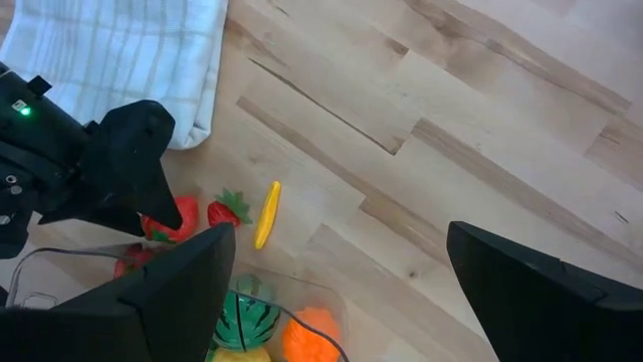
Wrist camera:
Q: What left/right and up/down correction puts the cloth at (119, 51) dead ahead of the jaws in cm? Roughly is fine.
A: left: 21, up: 6
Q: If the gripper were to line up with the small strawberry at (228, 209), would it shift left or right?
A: left
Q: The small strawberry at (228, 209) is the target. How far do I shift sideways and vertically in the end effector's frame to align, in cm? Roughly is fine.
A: left: 10, down: 8
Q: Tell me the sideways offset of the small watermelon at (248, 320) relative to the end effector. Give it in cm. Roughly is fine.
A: left: 7
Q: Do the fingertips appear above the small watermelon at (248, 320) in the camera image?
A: yes
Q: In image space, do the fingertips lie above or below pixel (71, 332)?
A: above
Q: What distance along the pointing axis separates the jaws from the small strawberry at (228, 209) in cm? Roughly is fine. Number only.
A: 18
